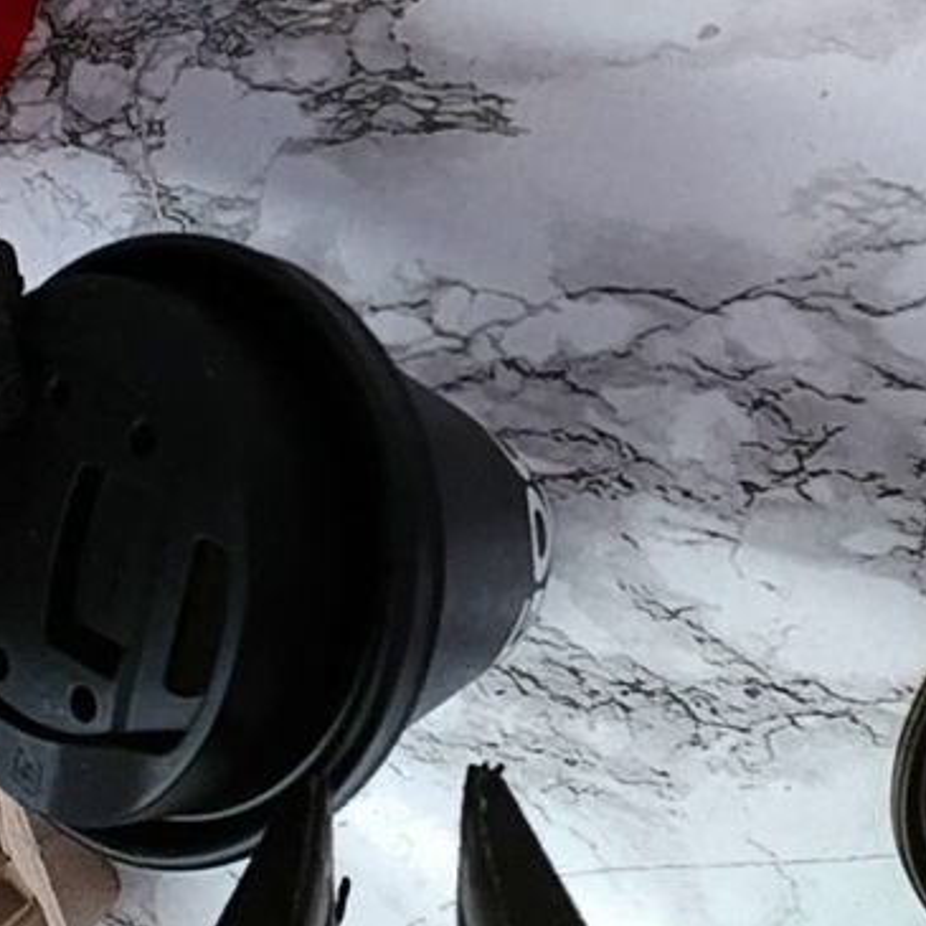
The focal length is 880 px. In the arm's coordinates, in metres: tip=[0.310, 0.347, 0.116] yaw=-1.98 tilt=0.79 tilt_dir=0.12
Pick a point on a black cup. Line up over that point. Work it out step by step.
Black cup: at (239, 551)
Where the gripper would land: (602, 686)
Gap right in the image ≈ -0.009 m
Gap up in the image ≈ 0.032 m
Image right, in the arm's axes = (cos(yaw), sin(yaw)) = (cos(-1.98), sin(-1.98)) = (-0.398, -0.917)
Image up, in the arm's axes = (-sin(yaw), cos(yaw)) = (0.917, -0.398)
Move = gap right * image right + gap up * image up = -0.009 * (-0.398, -0.917) + 0.032 * (0.917, -0.398) = (0.033, -0.004) m
Goal = tip + move = (0.310, 0.347) + (0.033, -0.004) = (0.343, 0.343) m
Distance to move = sqrt(0.033^2 + (-0.004)^2) = 0.033 m
Lined up before the move (within 0.02 m)? 0.033 >= 0.02, so no
